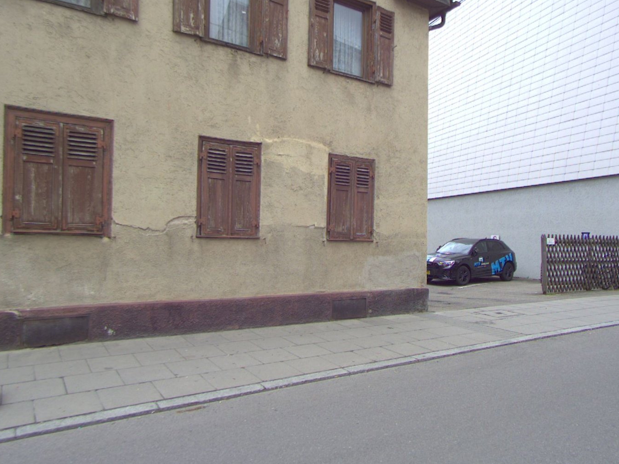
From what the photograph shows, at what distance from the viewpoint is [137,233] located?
238 inches

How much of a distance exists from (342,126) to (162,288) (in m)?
3.93

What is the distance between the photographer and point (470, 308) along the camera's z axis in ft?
30.1

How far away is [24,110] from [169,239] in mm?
2274

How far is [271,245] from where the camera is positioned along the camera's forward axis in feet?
23.2

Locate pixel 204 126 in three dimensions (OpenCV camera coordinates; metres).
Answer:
(-1.51, -1.46, 6.50)

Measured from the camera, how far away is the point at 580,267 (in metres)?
13.1

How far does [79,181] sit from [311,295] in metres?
3.80

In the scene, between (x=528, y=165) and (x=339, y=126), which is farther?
(x=528, y=165)

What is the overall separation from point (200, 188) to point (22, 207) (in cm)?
220

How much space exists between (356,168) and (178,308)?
3.74 meters

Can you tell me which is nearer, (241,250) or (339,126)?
(241,250)

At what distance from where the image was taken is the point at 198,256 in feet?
21.2

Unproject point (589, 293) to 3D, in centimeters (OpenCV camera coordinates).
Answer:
(696, 148, 1142)

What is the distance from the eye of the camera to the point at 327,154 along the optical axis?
7617 millimetres

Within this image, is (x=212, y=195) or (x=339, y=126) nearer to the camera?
(x=212, y=195)

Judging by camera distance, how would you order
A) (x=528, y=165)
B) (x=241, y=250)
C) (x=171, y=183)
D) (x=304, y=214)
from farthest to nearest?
(x=528, y=165)
(x=304, y=214)
(x=241, y=250)
(x=171, y=183)

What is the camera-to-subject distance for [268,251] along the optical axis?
7.03m

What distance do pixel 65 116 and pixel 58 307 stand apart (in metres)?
2.26

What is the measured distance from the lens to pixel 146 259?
611 cm

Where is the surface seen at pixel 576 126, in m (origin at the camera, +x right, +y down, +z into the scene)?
(9.46, -3.59, 16.23)

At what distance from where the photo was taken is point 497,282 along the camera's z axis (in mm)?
15414

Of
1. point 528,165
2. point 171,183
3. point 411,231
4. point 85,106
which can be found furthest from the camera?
point 528,165
